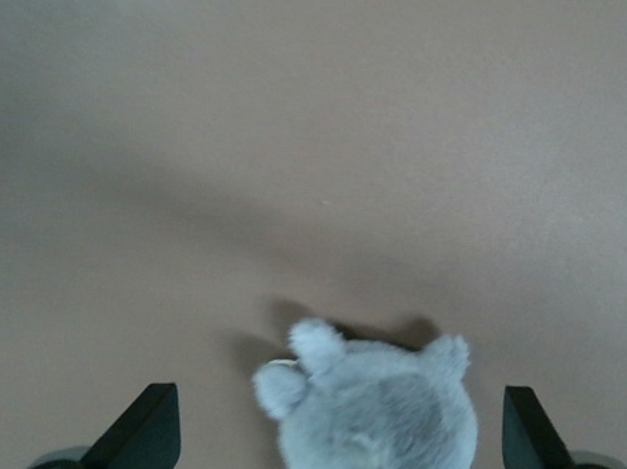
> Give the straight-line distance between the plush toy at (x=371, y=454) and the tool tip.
about 8 centimeters
